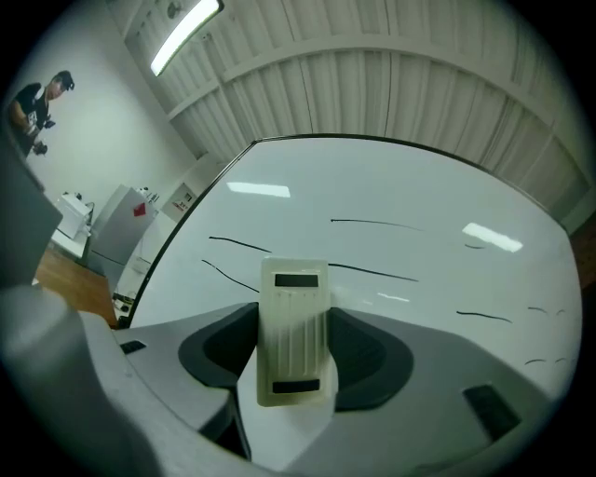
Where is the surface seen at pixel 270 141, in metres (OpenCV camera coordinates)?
(-0.075, -0.262, 0.333)

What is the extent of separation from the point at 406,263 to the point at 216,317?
166 millimetres

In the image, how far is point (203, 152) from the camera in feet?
6.436

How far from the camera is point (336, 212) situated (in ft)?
0.557

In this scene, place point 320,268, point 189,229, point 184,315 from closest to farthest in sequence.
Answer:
point 320,268, point 184,315, point 189,229

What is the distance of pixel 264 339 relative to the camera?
0.081 m

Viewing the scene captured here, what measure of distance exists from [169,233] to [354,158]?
2.673m

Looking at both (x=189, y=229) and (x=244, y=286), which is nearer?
(x=244, y=286)

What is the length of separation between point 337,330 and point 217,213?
9.38 inches

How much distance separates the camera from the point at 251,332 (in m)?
0.080

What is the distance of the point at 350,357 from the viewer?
0.199 feet

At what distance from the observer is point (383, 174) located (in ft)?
0.617

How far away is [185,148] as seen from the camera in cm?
170.8

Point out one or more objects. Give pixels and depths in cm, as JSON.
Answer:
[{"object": "eraser", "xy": [293, 327], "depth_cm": 8.5}]

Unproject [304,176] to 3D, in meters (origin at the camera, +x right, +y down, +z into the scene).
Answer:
(0.011, -0.101, 0.219)

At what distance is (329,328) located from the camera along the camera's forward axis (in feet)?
0.286

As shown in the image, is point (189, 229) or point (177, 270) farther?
point (189, 229)

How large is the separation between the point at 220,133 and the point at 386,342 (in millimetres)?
2391
